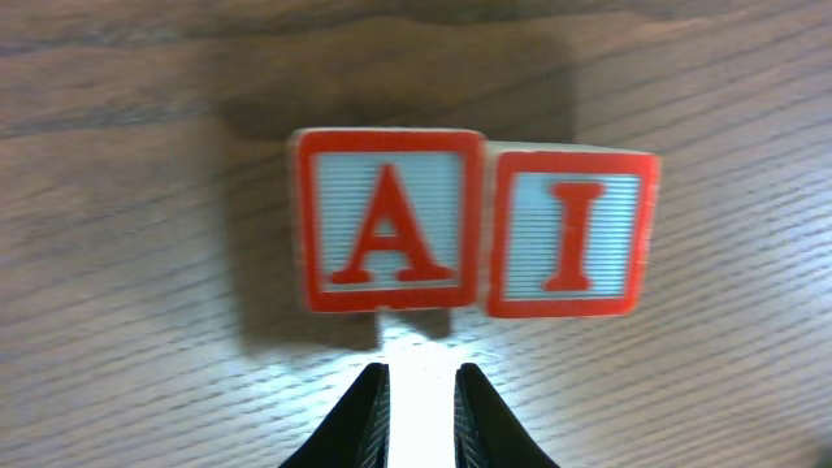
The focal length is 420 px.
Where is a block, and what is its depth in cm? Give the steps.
Pixel: (388, 194)
Endpoints: (298, 220), (480, 220)
Apparent span = 480 - 298 = 182 px
True span ≈ 2.9 cm
Depth = focal length · true span / apparent span = 420 · 2.9 / 182 = 6.7 cm
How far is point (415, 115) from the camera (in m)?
0.093
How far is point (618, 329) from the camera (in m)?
0.114
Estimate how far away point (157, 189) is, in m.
0.090
